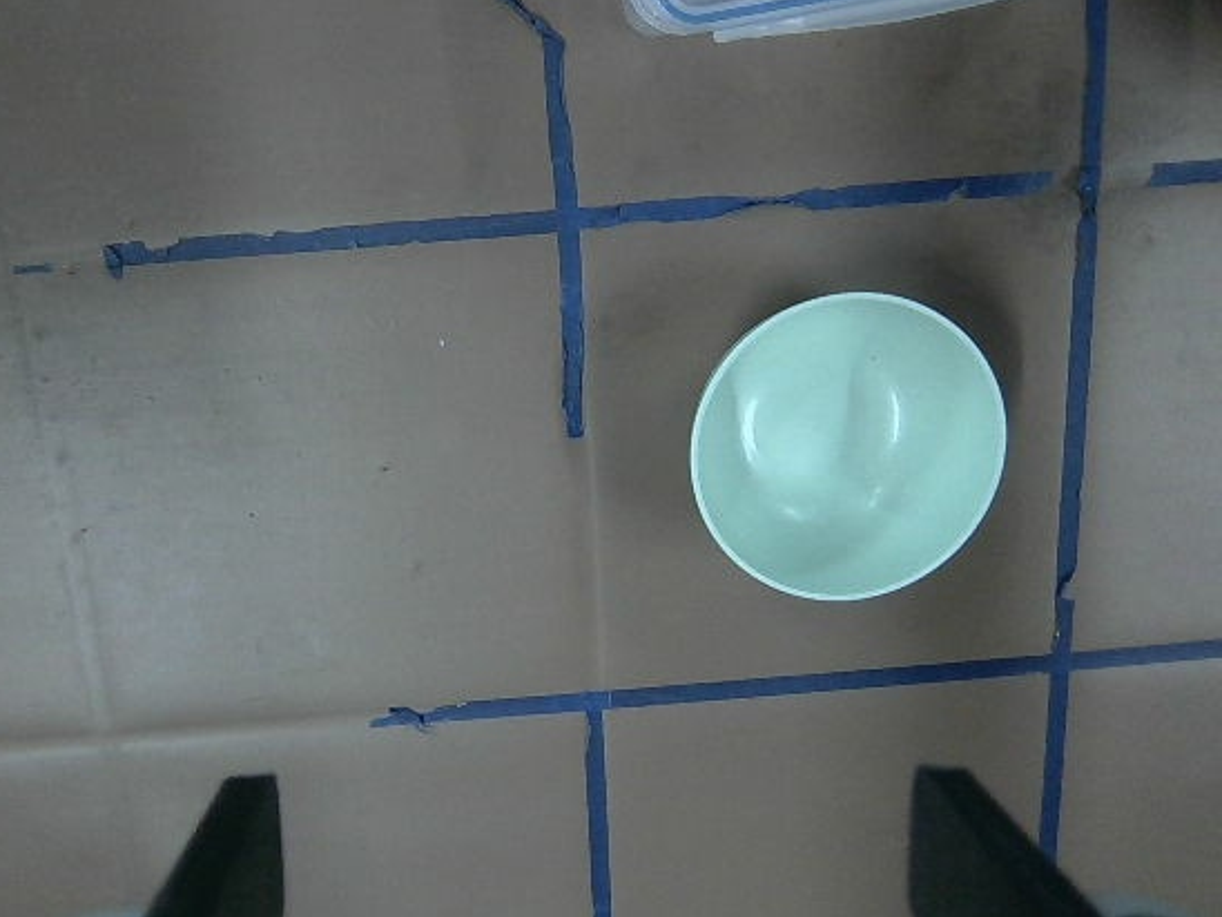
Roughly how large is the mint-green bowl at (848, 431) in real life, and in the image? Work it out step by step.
Real span ≈ 13.3 cm
Edges: (692, 446), (1004, 446)
Span in pixels = 1004 - 692 = 312 px
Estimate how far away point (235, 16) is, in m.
0.443
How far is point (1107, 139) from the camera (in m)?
0.465
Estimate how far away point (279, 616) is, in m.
0.507
